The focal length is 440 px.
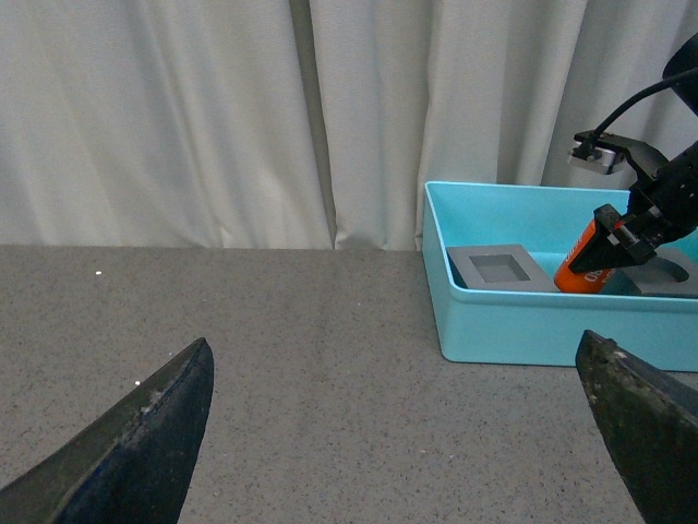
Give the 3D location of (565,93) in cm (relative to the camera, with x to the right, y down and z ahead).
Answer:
(27.1, -21.8, 53.9)

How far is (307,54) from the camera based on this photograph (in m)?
0.50

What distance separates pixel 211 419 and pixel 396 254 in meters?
0.35

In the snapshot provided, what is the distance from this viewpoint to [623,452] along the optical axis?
85 millimetres

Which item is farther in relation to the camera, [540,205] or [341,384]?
[540,205]

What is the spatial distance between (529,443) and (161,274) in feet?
1.56

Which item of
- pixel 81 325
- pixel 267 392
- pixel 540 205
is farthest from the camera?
pixel 540 205

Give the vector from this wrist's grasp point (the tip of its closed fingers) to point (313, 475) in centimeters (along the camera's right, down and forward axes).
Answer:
(-3.8, 14.7, 24.5)

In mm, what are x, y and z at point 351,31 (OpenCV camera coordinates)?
(4, -252, 461)

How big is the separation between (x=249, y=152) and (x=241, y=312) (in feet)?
0.69

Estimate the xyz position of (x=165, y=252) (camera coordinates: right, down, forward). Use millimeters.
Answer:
(-262, -22, 620)

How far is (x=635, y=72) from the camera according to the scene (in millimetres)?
513

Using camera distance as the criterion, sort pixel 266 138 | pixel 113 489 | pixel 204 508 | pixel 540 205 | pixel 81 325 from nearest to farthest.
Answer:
pixel 113 489 → pixel 204 508 → pixel 81 325 → pixel 266 138 → pixel 540 205

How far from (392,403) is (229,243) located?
0.35 m

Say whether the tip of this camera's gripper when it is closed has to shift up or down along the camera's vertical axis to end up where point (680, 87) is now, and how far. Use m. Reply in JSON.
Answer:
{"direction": "up", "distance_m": 0.154}

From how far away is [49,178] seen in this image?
57.1cm

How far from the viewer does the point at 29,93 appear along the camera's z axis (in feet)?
1.67

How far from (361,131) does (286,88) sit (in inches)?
3.94

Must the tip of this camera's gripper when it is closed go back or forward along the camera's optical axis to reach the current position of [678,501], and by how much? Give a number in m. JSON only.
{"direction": "back", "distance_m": 0.028}

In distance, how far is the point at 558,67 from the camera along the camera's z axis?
49.2 cm

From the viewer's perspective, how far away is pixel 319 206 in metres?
0.59

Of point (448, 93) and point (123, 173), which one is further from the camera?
point (123, 173)

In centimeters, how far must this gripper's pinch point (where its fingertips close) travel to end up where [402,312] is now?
42.4

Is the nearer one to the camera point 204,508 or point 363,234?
point 204,508

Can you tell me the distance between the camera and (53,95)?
0.51m

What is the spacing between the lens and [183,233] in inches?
24.25

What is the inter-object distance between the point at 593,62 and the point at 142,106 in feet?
1.79
